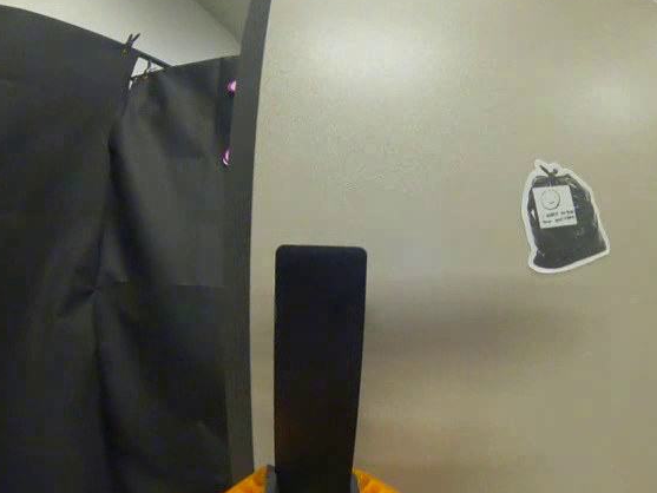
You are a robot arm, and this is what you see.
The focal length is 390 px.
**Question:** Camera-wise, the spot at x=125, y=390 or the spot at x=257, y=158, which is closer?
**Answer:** The spot at x=257, y=158.

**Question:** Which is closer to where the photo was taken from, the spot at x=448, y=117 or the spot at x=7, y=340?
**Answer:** The spot at x=448, y=117.

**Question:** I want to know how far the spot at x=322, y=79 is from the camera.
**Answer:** Approximately 6.5 inches.

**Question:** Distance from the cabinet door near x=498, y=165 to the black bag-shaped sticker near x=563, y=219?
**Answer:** Approximately 1.5 inches.

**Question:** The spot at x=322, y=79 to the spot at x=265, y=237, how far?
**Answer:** Approximately 3.5 inches.

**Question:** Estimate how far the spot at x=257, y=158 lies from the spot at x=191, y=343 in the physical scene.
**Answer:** Approximately 35.9 inches.

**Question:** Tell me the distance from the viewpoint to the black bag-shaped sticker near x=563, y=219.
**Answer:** Approximately 5.6 inches.

